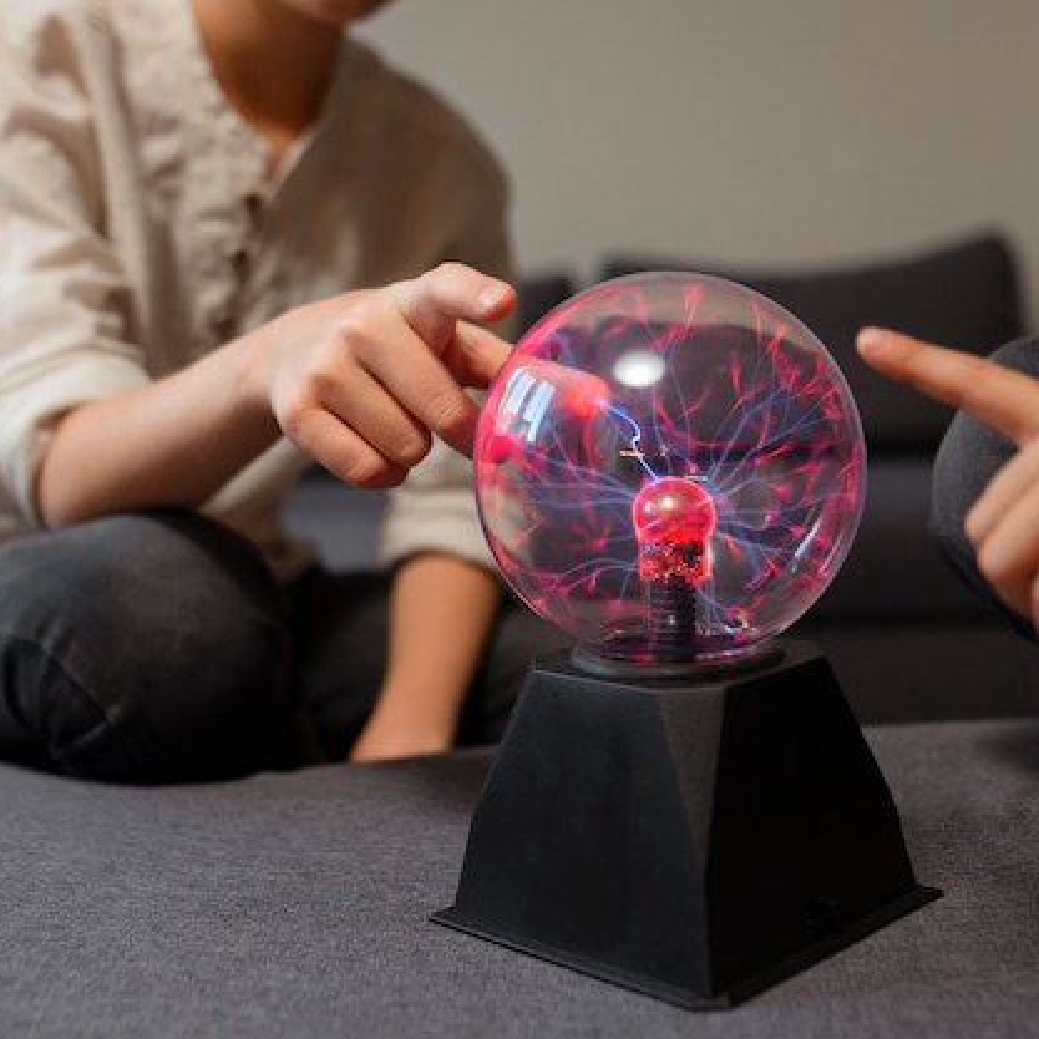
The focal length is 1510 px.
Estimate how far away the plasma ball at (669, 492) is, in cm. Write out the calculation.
Endpoints: (472, 462), (866, 462)
Actual span ≈ 19.0 cm
Span in the image = 866 − 472 = 394 px
Distance from the camera = focal length × actual span / span in the image = 1510 × 19.0 / 394 = 72.8 cm
